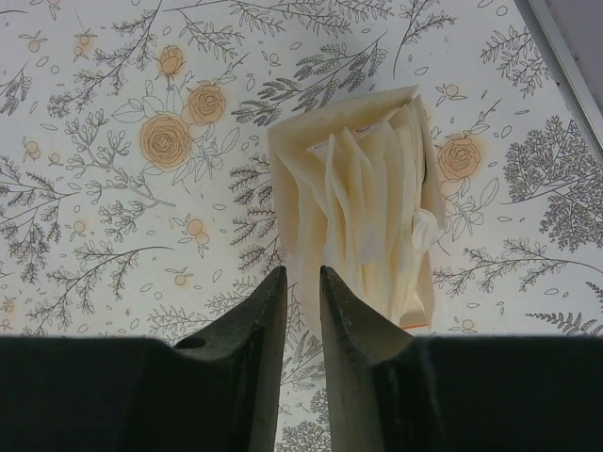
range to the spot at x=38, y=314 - 0.30 m.
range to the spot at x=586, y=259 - 0.24 m.
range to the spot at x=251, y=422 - 0.06 m.
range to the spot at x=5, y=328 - 0.30 m.
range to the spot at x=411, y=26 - 0.24 m.
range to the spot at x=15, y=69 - 0.27 m.
